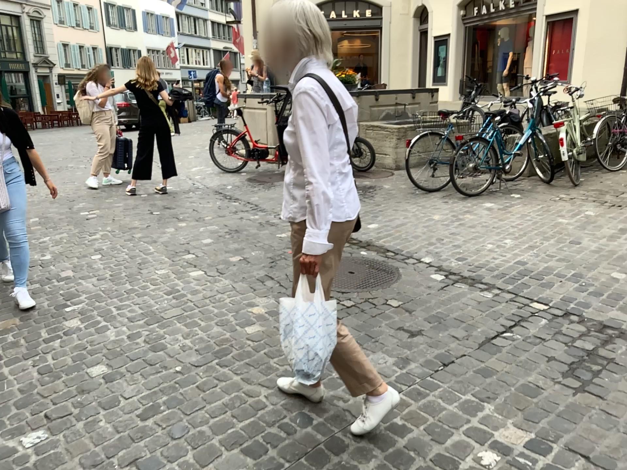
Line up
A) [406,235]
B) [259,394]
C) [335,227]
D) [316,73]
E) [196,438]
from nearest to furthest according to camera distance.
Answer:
[316,73] → [335,227] → [196,438] → [259,394] → [406,235]

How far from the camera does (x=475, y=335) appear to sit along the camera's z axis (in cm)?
287

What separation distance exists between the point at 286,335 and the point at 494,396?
3.56ft

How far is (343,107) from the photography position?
5.93 feet

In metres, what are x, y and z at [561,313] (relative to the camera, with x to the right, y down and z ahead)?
(1.51, 0.47, 3.13)

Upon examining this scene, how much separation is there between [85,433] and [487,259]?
3018mm

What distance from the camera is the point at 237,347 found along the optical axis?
9.11 feet

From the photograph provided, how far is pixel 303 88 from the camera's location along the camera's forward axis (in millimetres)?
1733

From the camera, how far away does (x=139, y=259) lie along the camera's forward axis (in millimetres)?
4234

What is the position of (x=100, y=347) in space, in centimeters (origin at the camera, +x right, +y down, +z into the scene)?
(-113, 61, 285)

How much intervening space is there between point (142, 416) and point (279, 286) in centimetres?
152

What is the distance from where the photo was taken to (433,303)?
330 centimetres

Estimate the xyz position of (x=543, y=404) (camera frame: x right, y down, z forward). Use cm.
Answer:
(101, 72, 224)

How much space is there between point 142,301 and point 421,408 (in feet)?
6.53

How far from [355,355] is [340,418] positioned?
370 mm

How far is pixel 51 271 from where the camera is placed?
4.06m

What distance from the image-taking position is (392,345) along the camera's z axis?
277 cm

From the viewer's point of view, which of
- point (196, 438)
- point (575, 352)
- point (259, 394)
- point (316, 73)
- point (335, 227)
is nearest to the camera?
point (316, 73)

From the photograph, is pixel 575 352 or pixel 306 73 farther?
pixel 575 352

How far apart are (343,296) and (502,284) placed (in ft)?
3.66

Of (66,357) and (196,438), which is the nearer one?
(196,438)

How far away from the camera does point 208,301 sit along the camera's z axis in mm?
3377

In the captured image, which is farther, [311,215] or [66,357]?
[66,357]
